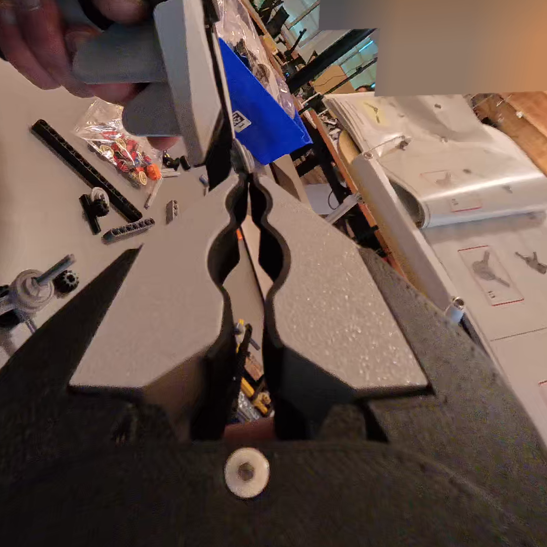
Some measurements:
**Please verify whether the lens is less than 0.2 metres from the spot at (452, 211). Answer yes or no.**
no

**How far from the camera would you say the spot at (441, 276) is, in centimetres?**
38 centimetres

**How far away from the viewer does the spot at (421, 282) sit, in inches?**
15 inches

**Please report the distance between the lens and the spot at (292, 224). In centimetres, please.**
10 centimetres

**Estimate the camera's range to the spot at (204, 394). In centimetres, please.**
8 centimetres

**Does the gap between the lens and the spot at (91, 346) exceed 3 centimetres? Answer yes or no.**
yes

